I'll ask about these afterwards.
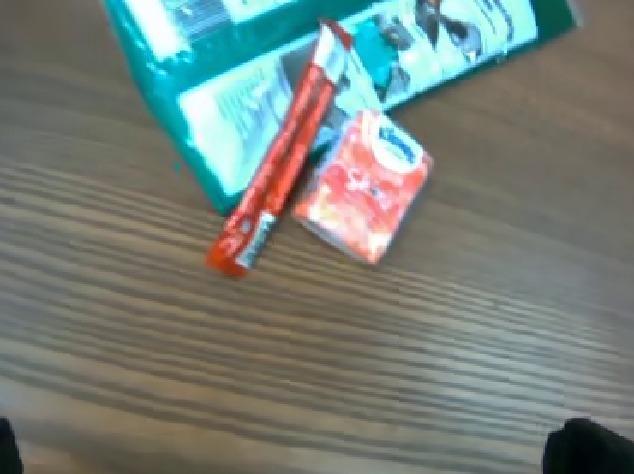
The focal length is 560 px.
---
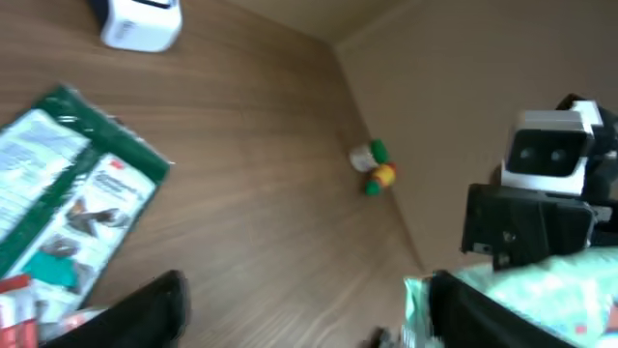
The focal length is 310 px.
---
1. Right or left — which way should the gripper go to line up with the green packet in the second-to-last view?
right
